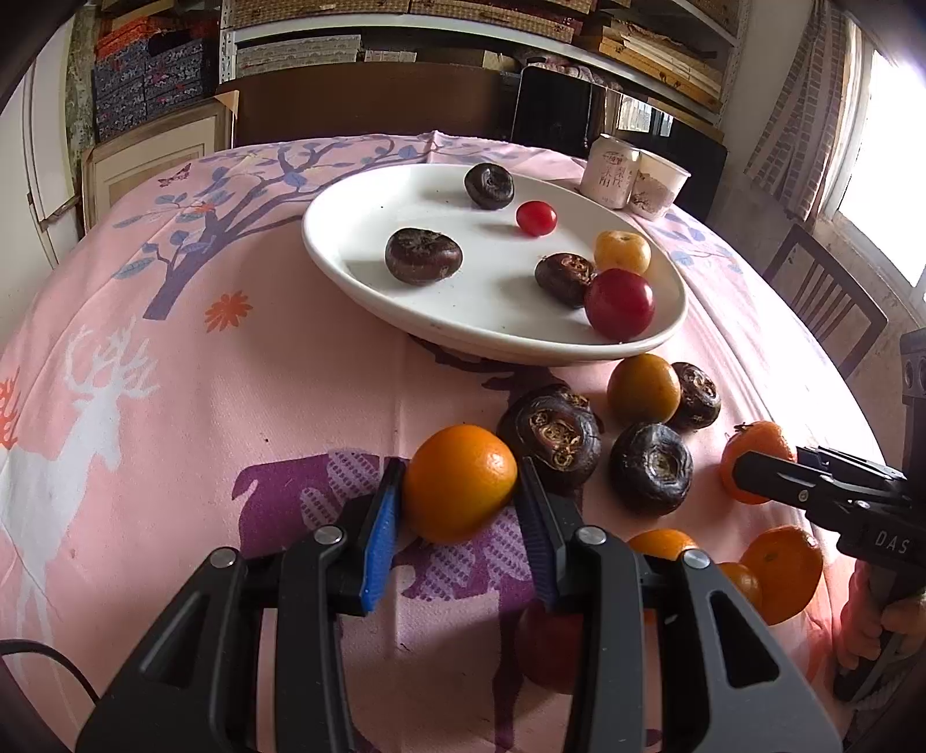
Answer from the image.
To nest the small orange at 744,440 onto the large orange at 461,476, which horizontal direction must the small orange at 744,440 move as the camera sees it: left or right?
left
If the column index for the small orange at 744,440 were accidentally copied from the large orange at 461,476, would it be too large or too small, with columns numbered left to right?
too small
